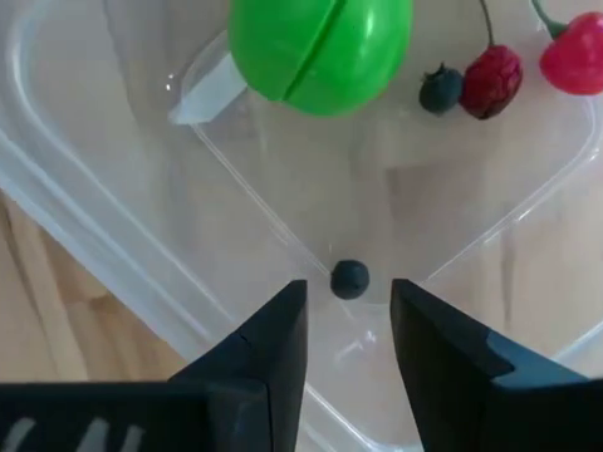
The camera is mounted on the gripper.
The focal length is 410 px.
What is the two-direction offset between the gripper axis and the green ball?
left 8 mm / up 63 mm
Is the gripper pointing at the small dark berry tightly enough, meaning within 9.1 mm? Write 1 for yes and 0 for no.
0
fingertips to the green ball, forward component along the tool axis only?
~22 mm
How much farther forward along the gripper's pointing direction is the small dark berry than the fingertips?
~50 mm
